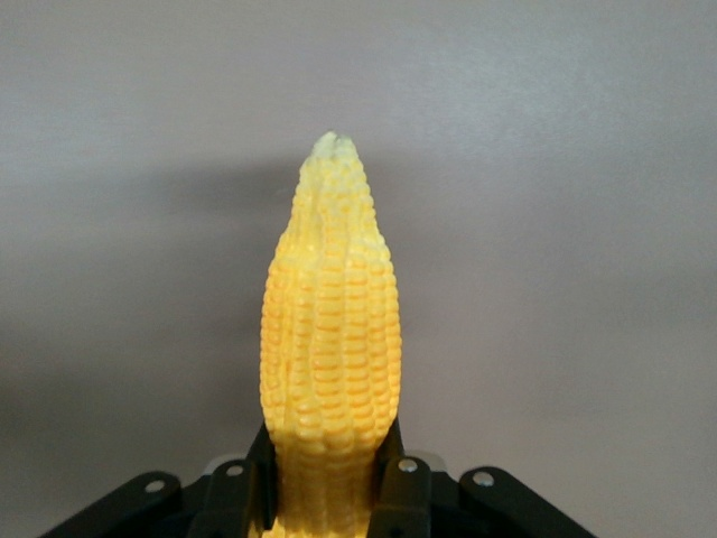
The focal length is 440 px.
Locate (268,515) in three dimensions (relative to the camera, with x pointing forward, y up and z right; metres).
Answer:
(0.123, -0.070, -0.027)

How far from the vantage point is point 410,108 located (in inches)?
10.45

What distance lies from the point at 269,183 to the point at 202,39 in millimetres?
94

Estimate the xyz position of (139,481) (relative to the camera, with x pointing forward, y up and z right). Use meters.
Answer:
(0.108, -0.053, -0.056)

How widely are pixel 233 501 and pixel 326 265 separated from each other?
61 millimetres

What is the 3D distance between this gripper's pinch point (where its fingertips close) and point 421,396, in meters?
0.172

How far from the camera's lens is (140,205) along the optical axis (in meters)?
0.294

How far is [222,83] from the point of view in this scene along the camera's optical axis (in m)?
0.268

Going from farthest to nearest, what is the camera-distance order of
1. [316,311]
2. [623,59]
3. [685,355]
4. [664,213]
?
[685,355] > [664,213] > [623,59] > [316,311]

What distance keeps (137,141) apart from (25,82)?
78 millimetres

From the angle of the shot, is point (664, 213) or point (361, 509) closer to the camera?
point (361, 509)

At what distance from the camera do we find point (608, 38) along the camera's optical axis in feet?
0.813

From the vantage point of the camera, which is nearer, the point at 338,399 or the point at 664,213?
the point at 338,399

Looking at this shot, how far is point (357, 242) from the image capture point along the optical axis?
122 millimetres

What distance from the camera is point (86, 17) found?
26.2 centimetres

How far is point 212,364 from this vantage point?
0.327 metres

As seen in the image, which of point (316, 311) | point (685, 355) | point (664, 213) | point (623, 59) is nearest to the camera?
point (316, 311)

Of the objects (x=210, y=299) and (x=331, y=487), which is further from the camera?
(x=210, y=299)

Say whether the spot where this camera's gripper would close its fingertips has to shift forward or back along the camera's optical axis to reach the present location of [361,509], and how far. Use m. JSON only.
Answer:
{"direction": "back", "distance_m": 0.042}

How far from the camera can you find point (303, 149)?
277 millimetres

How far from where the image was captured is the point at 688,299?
11.40 inches

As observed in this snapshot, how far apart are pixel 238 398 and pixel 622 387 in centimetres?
28.5

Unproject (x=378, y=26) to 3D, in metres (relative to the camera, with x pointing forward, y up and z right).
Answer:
(0.254, 0.144, 0.010)

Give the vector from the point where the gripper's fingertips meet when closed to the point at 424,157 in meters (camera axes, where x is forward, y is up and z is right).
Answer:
(0.110, 0.131, 0.050)

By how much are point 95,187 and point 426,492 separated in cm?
29.4

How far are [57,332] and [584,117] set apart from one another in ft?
1.304

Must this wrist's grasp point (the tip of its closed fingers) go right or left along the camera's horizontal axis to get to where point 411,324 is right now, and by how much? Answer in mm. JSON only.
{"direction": "right", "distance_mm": 46}
